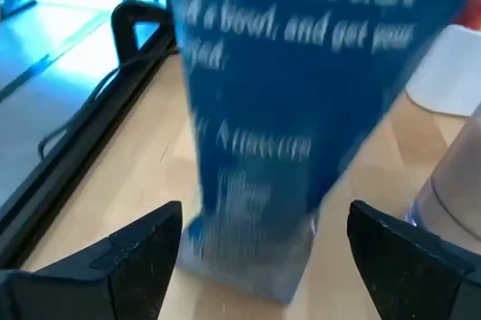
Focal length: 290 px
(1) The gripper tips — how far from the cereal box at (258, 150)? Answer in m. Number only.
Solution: 0.034
